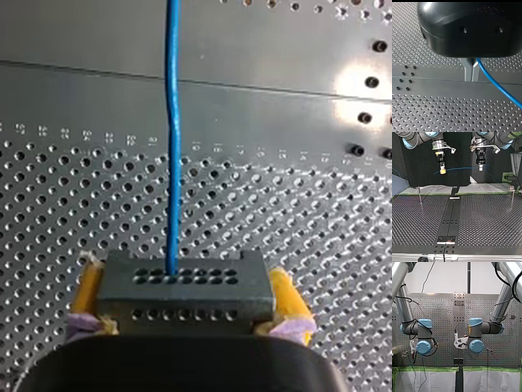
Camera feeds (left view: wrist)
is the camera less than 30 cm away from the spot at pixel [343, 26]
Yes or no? No
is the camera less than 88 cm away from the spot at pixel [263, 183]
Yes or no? Yes
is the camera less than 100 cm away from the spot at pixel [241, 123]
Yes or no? Yes
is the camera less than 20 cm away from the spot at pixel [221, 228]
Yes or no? No
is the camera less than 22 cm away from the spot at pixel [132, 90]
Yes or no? No
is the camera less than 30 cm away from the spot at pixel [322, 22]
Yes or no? No
